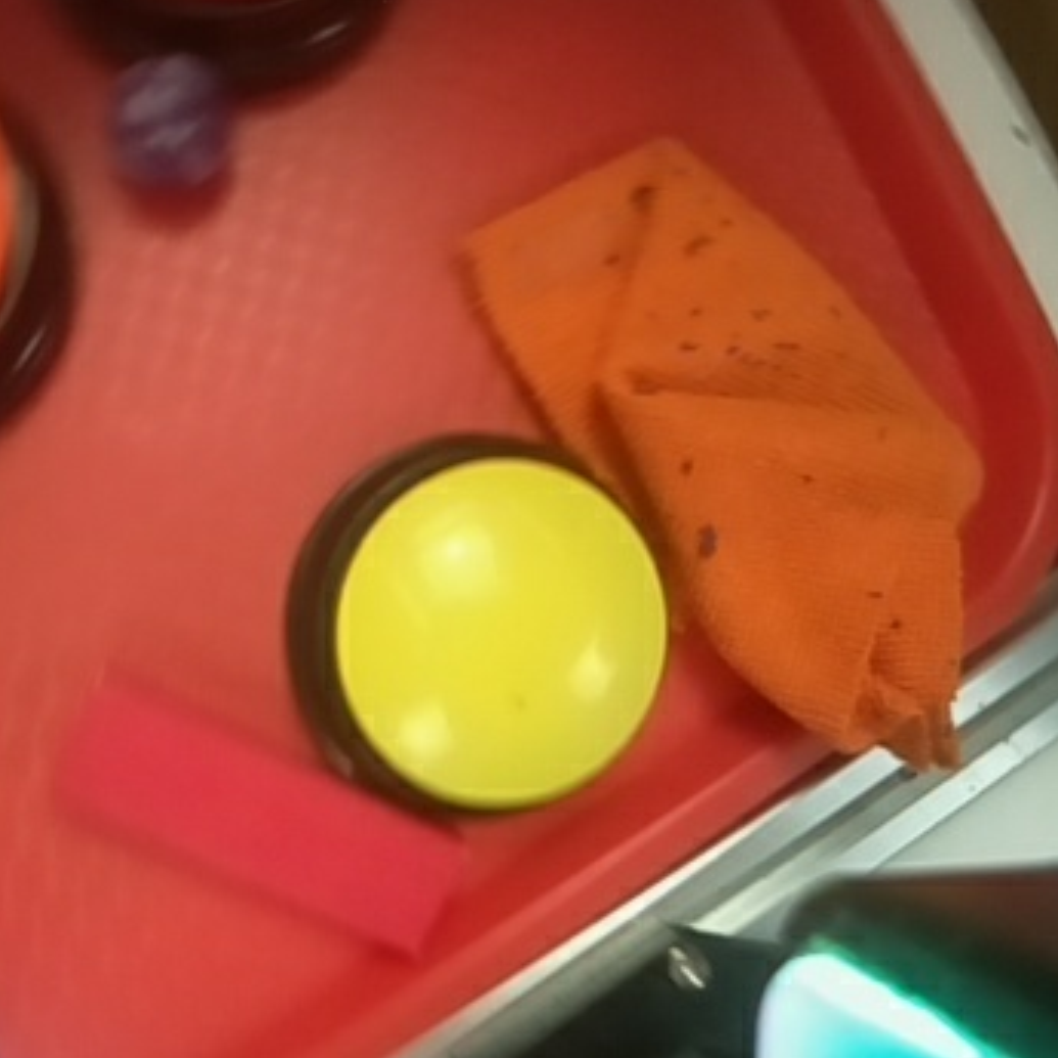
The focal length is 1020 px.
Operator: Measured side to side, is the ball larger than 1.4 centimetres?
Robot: Yes
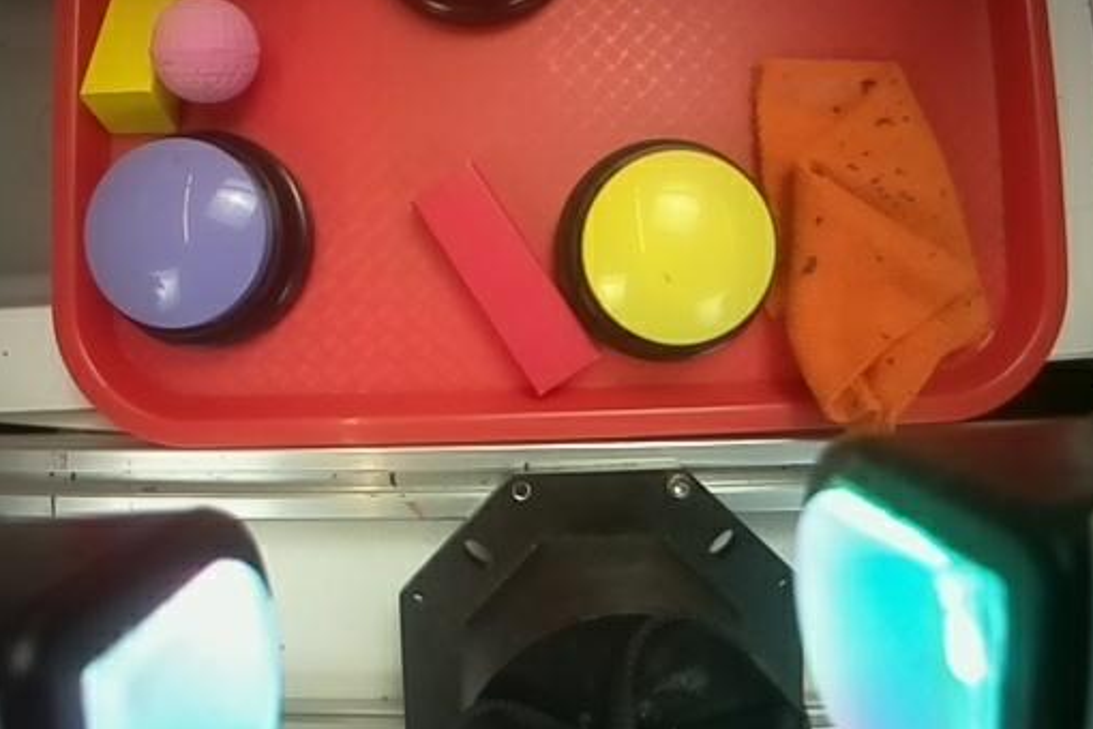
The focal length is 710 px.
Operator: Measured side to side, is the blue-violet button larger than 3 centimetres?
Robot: Yes
